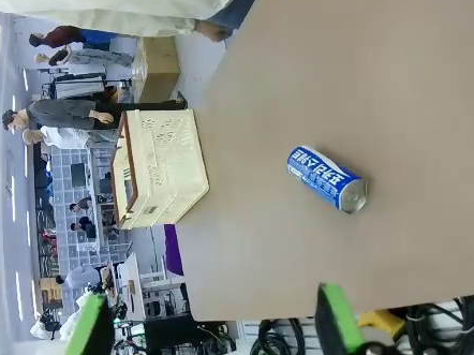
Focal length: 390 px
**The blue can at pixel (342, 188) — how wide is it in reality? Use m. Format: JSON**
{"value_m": 0.04}

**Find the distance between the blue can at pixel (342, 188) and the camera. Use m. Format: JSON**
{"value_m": 0.40}

